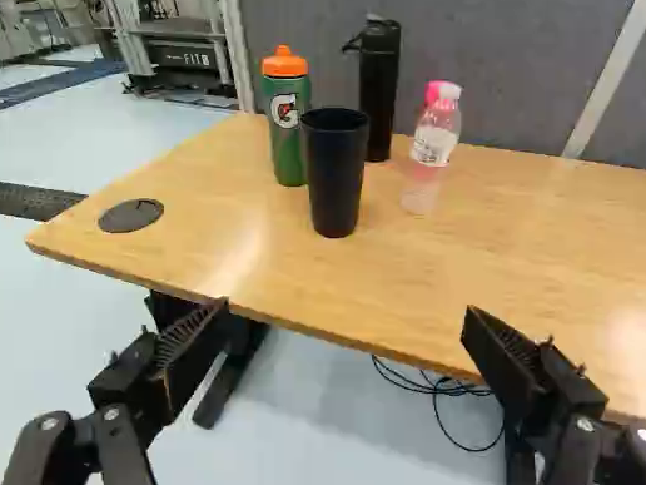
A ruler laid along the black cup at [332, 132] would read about 18.1 centimeters.
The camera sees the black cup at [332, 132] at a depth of 33.9 centimeters.
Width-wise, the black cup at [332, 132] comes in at 7.2 centimeters.
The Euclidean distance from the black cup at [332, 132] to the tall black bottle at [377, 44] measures 28.4 centimeters.
